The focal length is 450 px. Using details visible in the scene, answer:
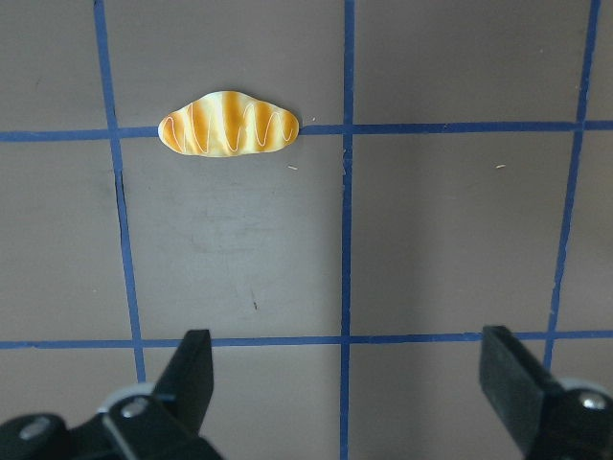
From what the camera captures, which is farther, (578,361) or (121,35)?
(578,361)

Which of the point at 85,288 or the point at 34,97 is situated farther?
the point at 85,288

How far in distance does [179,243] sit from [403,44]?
1.016 ft

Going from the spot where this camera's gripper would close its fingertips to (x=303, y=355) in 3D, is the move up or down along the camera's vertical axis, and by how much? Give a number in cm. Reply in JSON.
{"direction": "down", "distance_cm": 10.9}

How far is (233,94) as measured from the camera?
429mm

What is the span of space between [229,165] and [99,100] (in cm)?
14.3

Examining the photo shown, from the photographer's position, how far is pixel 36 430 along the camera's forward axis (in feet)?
0.296

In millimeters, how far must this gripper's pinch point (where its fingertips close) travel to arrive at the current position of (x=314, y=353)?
380

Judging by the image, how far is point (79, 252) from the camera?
48.9 centimetres

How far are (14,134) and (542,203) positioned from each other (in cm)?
55.6

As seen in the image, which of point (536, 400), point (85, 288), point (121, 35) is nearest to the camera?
point (536, 400)

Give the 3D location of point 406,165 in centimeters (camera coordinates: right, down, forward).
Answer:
(9.6, -6.6, 46.9)

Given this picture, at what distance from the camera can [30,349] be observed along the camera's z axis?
1.699 ft

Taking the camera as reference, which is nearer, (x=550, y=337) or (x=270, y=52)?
(x=270, y=52)

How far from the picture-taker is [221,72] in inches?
17.44

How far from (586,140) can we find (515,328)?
220mm

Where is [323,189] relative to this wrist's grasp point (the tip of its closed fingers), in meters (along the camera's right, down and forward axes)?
(-0.002, -0.080, 0.315)

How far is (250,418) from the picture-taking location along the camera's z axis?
0.545m

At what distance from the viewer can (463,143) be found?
0.463 m

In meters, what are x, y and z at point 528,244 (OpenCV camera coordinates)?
(0.235, 0.018, 0.492)

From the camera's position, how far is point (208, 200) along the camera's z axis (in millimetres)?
476

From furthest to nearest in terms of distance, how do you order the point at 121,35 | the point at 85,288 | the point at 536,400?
the point at 85,288 → the point at 121,35 → the point at 536,400

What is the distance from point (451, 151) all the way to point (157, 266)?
0.340 meters

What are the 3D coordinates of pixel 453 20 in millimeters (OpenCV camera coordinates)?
(135, -201, 433)

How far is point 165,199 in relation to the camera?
0.475 metres

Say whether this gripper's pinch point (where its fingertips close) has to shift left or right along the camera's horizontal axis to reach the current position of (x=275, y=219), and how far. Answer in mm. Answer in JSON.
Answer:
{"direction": "left", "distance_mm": 53}

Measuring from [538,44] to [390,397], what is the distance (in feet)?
1.370
